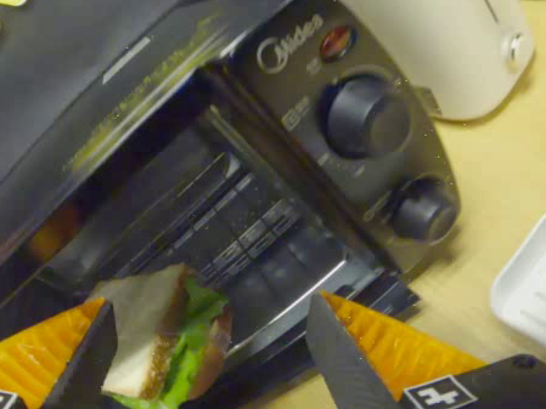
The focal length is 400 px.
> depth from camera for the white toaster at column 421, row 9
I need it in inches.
Depth: 8 inches.
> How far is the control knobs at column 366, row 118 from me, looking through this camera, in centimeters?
Roughly 13 centimeters.
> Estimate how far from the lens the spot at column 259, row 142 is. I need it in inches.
The spot at column 259, row 142 sits about 5 inches away.
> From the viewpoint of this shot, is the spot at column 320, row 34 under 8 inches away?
Yep.
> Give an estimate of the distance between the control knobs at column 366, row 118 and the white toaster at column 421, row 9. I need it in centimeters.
14 centimeters or so.
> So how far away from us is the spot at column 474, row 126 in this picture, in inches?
The depth is 11 inches.
